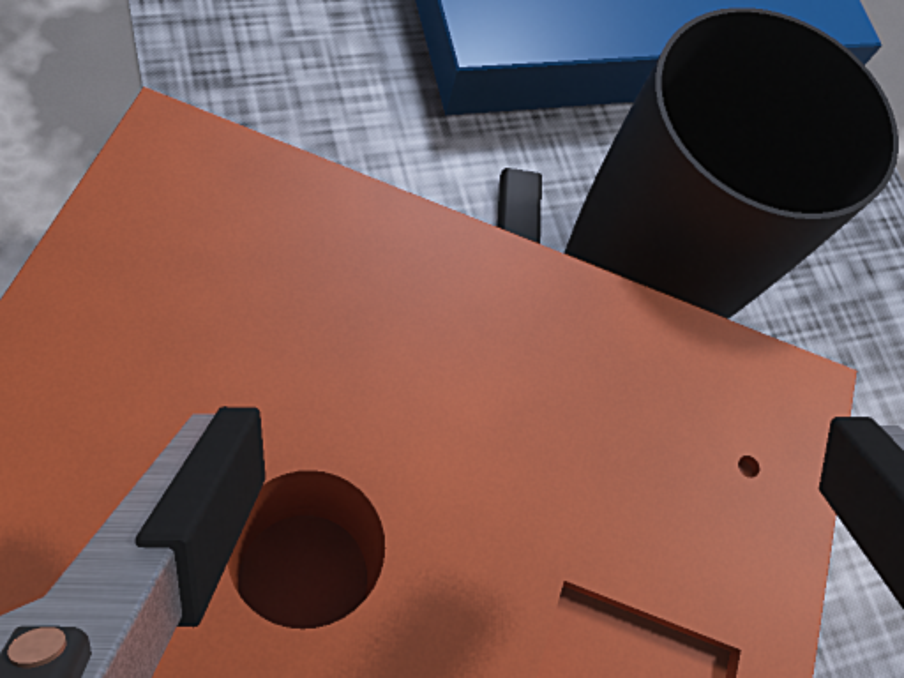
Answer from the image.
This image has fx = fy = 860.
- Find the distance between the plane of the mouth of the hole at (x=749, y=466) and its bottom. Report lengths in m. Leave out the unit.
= 0.003
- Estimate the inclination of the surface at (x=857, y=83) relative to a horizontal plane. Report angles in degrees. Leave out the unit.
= 90
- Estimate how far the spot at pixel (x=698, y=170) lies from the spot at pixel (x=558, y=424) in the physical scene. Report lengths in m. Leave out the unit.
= 0.061
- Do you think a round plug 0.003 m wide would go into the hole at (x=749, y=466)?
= Yes
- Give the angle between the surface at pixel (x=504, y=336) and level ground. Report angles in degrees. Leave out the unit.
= 0
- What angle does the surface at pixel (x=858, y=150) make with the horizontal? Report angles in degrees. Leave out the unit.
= 90
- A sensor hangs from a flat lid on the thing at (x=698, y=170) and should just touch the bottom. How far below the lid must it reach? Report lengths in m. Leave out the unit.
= 0.075
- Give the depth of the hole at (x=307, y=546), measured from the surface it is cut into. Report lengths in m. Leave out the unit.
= 0.041
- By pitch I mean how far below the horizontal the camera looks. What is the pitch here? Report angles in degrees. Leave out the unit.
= 64
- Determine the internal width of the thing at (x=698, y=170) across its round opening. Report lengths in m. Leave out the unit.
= 0.055
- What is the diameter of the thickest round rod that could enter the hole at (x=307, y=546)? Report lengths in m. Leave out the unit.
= 0.029
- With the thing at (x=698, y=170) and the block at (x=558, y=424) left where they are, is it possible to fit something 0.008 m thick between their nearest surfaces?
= Yes
